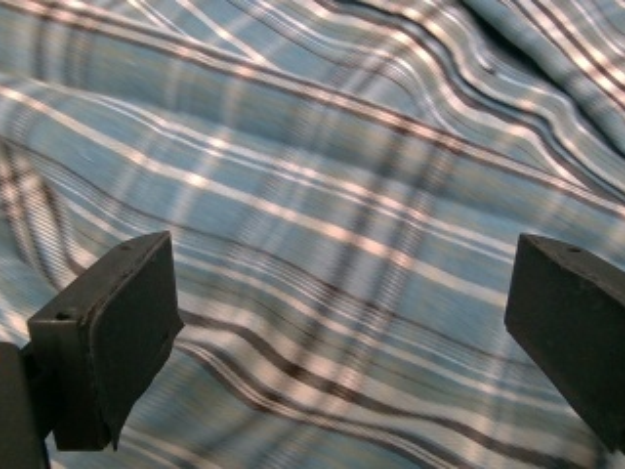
Assess if the point at 129,110 is at a larger distance from the camera than the point at 141,448.
a) Yes
b) No
a
Find the distance between the point at 444,51 and the camera.
a) 15.4 cm
b) 8.5 cm
c) 4.7 cm
d) 27.8 cm
a
How much is the distance from the point at 442,85 to the point at 129,110?
a) 6.4 cm
b) 10.5 cm
b
Looking at this photo, what's the depth of the point at 215,202?
a) 7.3 cm
b) 22.8 cm
c) 4.1 cm
d) 12.9 cm
d
The point at 444,51 and the point at 139,129: distance?
a) 11.0 cm
b) 2.5 cm
c) 5.2 cm
d) 23.2 cm
a
